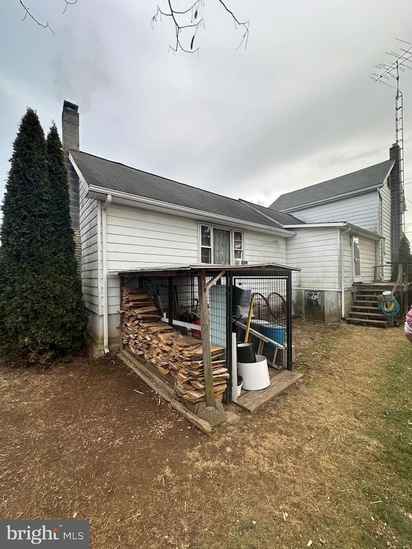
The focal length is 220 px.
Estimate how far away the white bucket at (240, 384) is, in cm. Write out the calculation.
Opposite edges: (239, 375), (238, 397)
Physical size ≈ 31.4 cm
Size in the image = √((239 - 238)² + (397 - 375)²) = 22 px
Depth = focal length × physical size / size in the image = 220 × 31.4 / 22 = 314.0 cm
